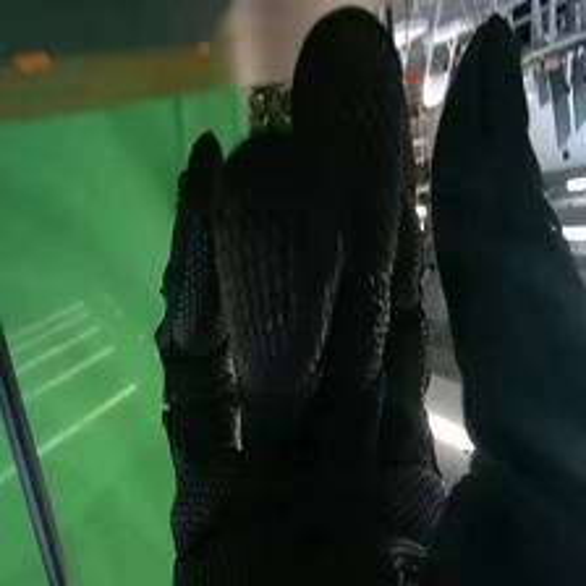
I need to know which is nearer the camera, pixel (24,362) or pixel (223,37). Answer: It looks like pixel (223,37) is nearer.
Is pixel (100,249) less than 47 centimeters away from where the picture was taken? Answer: no
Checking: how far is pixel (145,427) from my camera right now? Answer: Somewhere near 118.4 centimeters.
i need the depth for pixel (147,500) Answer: Around 121.4 centimeters.
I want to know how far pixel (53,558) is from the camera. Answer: Somewhere near 37.4 centimeters.
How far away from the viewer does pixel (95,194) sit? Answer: Looks like 103.2 centimeters.
